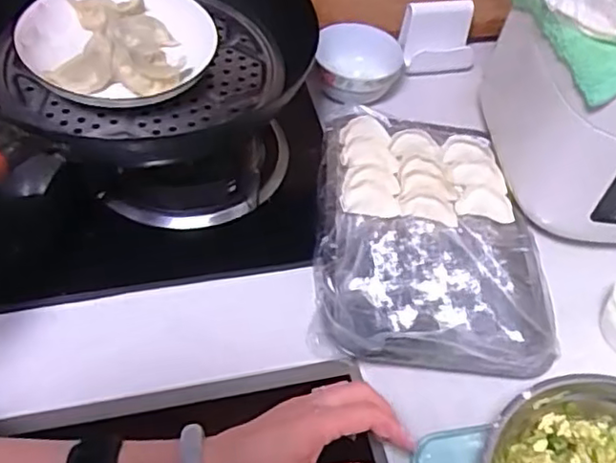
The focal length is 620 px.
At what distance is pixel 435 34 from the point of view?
2.473 ft

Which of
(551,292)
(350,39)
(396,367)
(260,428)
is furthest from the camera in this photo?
(350,39)

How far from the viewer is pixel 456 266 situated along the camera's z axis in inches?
23.59

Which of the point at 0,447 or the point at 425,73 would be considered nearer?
the point at 0,447

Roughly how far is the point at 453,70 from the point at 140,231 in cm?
44.0

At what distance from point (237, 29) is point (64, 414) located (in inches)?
15.90

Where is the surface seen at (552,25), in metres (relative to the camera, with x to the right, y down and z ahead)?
(0.212, -0.178, 0.543)

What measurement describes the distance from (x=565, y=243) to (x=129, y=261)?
428 mm

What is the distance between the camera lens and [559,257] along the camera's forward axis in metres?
0.629

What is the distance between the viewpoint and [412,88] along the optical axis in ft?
2.580

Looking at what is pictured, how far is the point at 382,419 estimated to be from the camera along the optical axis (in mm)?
422

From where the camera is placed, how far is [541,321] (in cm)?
55.3

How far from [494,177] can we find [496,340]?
191 millimetres

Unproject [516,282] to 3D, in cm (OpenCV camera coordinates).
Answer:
(19.5, 4.8, 58.5)

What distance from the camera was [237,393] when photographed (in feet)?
1.766

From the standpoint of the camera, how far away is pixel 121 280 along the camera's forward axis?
55.7 centimetres

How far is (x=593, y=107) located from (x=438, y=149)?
0.193m

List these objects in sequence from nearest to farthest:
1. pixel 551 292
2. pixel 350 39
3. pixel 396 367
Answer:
pixel 396 367
pixel 551 292
pixel 350 39

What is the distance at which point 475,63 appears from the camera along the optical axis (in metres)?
0.787

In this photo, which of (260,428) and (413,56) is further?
(413,56)

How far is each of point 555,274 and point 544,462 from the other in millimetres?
205

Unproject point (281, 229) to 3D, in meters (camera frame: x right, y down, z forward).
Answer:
(-0.031, -0.003, 0.726)
